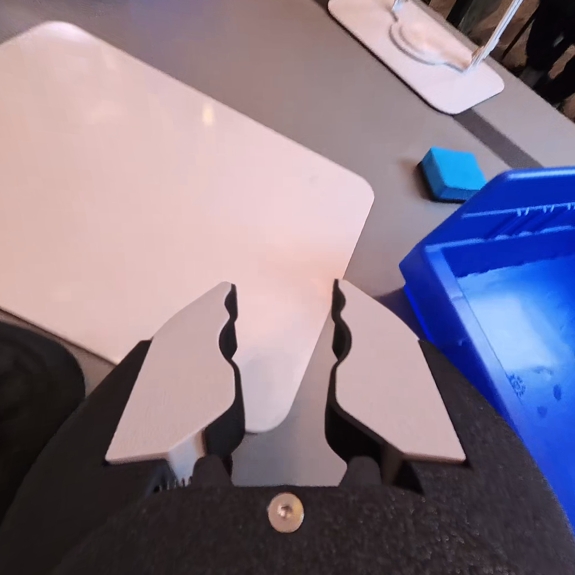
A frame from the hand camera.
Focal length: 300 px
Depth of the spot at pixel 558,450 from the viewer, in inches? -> About 8 in from the camera.
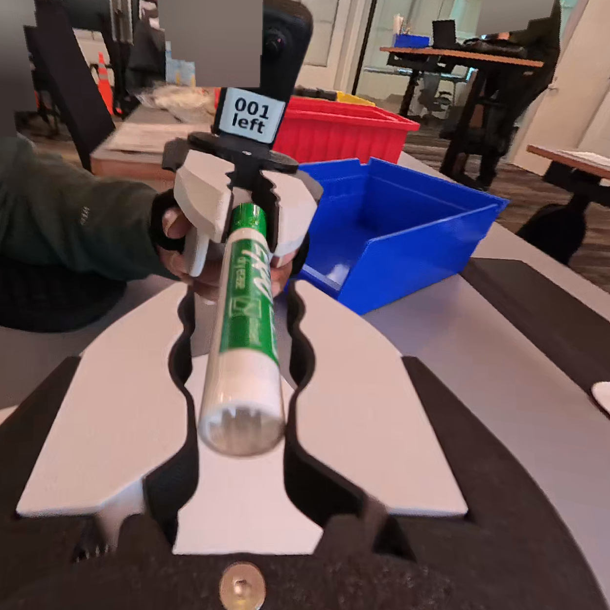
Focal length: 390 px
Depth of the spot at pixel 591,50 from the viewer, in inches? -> About 187 in from the camera.
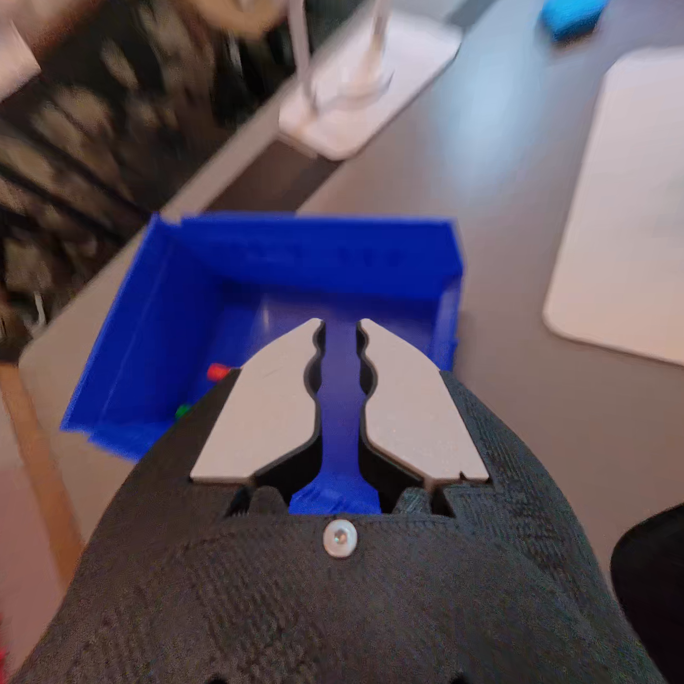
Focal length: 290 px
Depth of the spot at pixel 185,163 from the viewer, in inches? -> About 68 in from the camera.
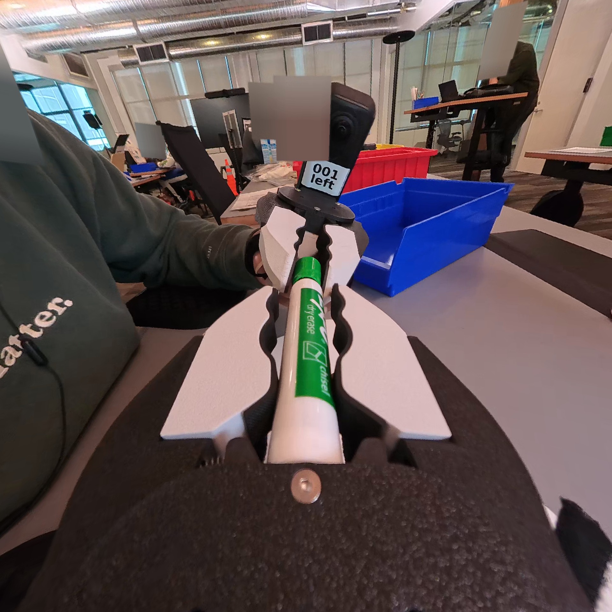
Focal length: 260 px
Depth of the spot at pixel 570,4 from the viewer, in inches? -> About 137 in from the camera.
